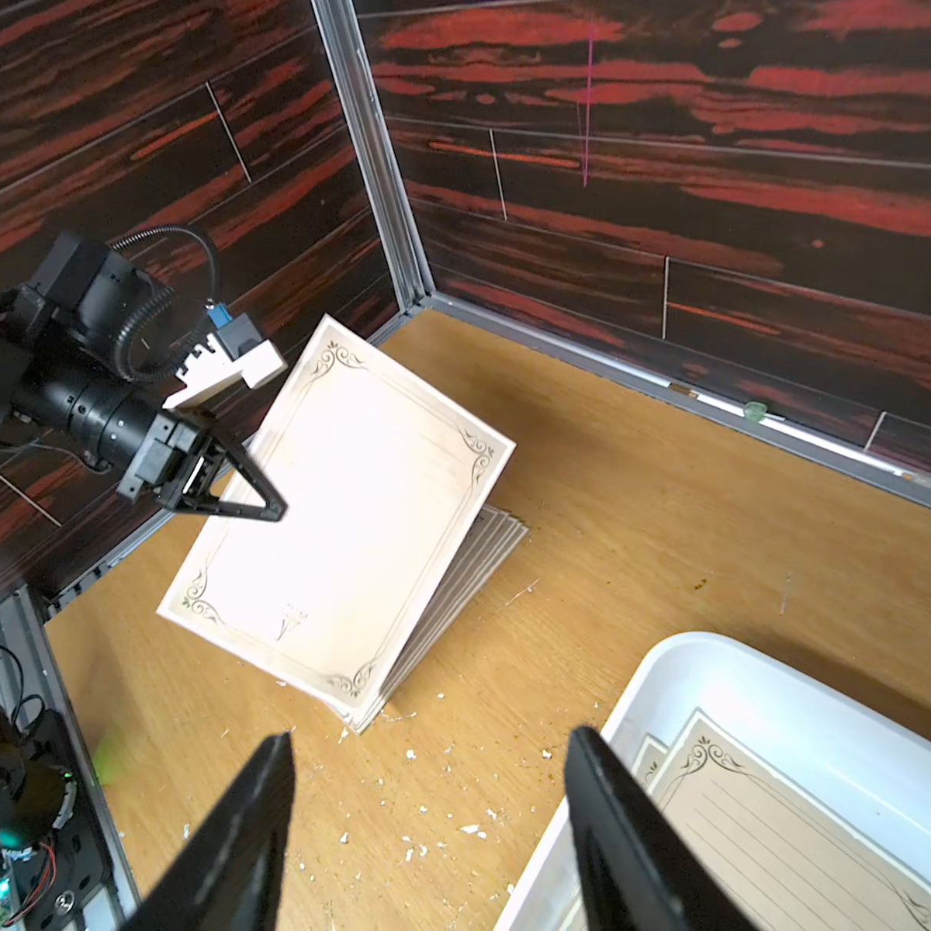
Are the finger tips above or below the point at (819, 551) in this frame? below
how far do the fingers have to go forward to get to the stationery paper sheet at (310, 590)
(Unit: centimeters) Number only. 27.6
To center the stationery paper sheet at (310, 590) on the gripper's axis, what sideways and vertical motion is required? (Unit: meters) left 0.089, then down 0.192
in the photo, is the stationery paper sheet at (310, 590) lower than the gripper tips no
